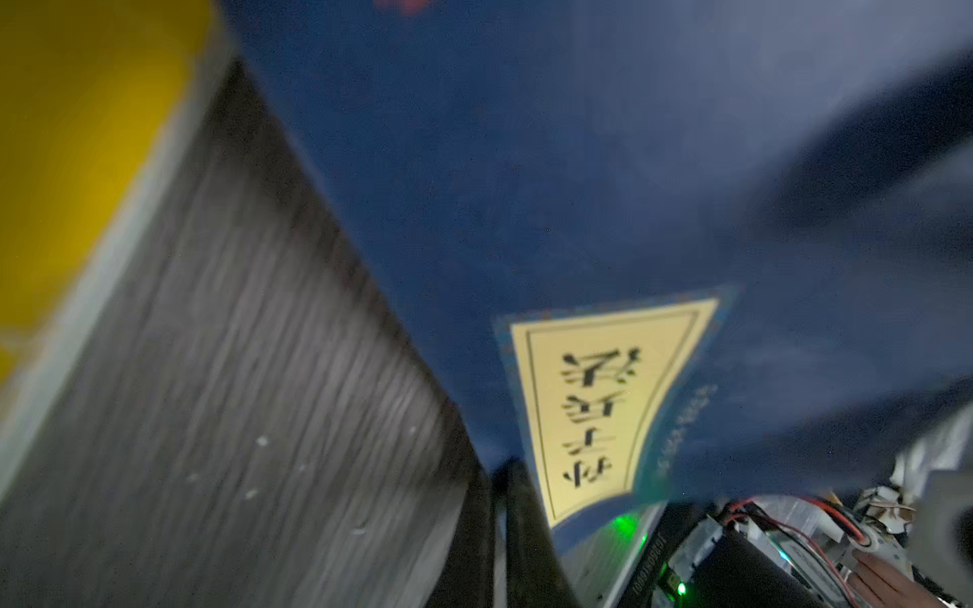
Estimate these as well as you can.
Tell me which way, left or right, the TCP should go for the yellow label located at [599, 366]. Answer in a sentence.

With the gripper as reference, the yellow label located at [599, 366] sits to the right.

